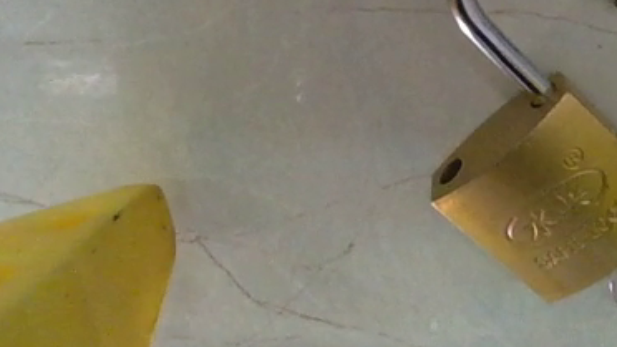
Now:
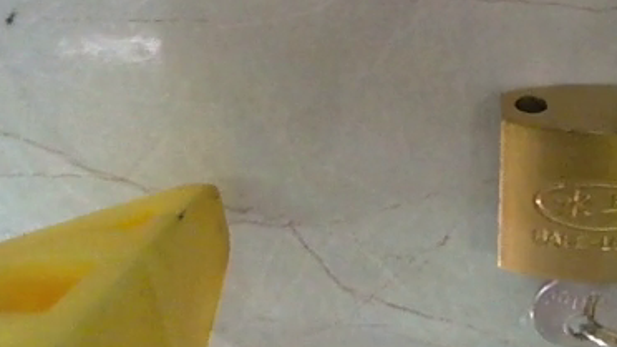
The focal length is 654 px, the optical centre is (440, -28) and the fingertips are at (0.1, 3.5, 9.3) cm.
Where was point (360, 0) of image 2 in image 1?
[246, 15]
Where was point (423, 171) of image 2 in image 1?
[322, 180]
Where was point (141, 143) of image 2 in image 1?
[45, 164]
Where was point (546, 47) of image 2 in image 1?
[429, 54]
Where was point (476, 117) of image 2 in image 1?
[369, 124]
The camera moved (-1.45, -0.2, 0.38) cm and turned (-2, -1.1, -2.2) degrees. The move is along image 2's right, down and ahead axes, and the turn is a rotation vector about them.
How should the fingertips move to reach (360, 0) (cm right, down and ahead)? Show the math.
Match in image 1: (246, 15)
Lens distortion: small
With the camera's turn undone = (246, 15) rotated by (2, 1.1, 2.2) degrees = (259, -15)
Disparity in x = 259 - 360 = -101 px
Pixels from centre = 259 - 440 = -181 px
Depth = (focal length * move right - pixels from centre * move ahead) / disparity = (654 * (-1.45) - (-181) * 0.38) / (-101) = (-948.3 - (-68.78)) / (-101) = -879.52 / (-101) = 8.7 cm
Right of the camera = (x - centre x) * depth / focal length = (360 - 440) * 8.7 / 654 = -1.1 cm
Down from the camera = (y - centre y) * depth / focal length = (0 - (-28)) * 8.7 / 654 = 0.4 cm
Offset = (right, down, depth) - fingertips = (-1.1, 0.4, 8.7) - (0.1, 3.5, 9.3) = (-1.2, -3.1, -0.6) cm
Between the fingers? no
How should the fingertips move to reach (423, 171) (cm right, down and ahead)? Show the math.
Match in image 1: (322, 180)
Lens distortion: small
With the camera's turn undone = (322, 180) rotated by (2, 1.1, 2.2) degrees = (329, 150)
Disparity in x = 329 - 423 = -94 px
Pixels from centre = 329 - 440 = -111 px
Depth = (focal length * move right - pixels from centre * move ahead) / disparity = (654 * (-1.45) - (-111) * 0.38) / (-94) = (-948.3 - (-42.18)) / (-94) = -906.12 / (-94) = 9.6 cm
Right of the camera = (x - centre x) * depth / focal length = (423 - 440) * 9.6 / 654 = -0.2 cm
Down from the camera = (y - centre y) * depth / focal length = (171 - (-28)) * 9.6 / 654 = 2.9 cm
Offset = (right, down, depth) - fingertips = (-0.2, 2.9, 9.6) - (0.1, 3.5, 9.3) = (-0.3, -0.6, 0.3) cm
Between the fingers? maybe
